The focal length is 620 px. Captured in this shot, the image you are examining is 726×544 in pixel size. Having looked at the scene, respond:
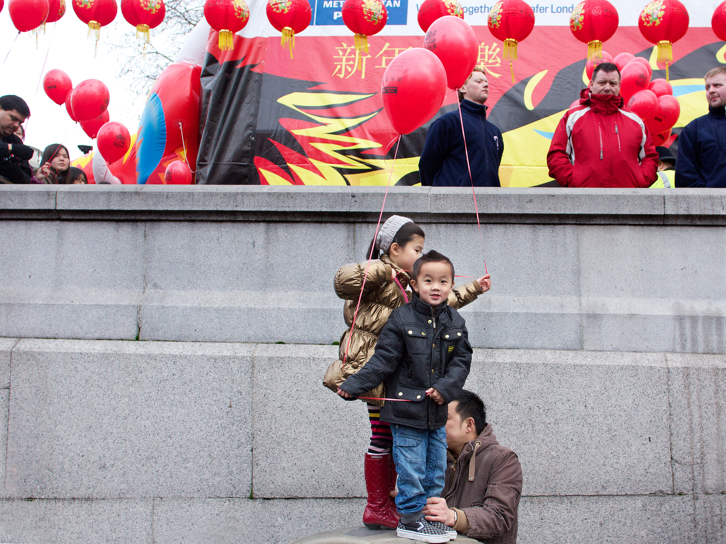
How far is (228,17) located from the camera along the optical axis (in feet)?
20.9

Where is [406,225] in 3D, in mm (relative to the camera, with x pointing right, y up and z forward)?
(231, 244, 3259)

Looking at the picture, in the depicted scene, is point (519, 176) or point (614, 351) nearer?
point (614, 351)

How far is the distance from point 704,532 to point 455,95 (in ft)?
15.4

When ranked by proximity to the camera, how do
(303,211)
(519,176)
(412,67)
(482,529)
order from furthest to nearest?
1. (519,176)
2. (303,211)
3. (412,67)
4. (482,529)

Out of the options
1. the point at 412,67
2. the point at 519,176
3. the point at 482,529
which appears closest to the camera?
the point at 482,529

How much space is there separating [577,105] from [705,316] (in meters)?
2.01

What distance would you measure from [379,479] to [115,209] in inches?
113

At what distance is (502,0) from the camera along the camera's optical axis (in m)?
5.98

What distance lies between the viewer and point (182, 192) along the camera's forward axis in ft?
15.1

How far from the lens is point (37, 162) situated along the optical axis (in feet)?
52.1

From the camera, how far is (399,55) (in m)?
3.88

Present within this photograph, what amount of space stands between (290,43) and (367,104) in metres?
1.10

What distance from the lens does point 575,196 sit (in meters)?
4.39

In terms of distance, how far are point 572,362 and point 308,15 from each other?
14.8ft

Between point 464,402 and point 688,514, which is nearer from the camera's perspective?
point 464,402

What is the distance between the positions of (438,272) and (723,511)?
8.99 feet

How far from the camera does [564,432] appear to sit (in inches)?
163

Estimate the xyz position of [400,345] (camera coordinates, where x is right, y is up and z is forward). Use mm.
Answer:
(177, -347, 2942)

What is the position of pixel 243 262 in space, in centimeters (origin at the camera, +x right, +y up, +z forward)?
(-89, 7, 460)

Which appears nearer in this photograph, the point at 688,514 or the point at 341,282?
the point at 341,282

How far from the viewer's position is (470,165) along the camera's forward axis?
15.9 ft

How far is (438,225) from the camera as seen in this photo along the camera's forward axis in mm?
4510
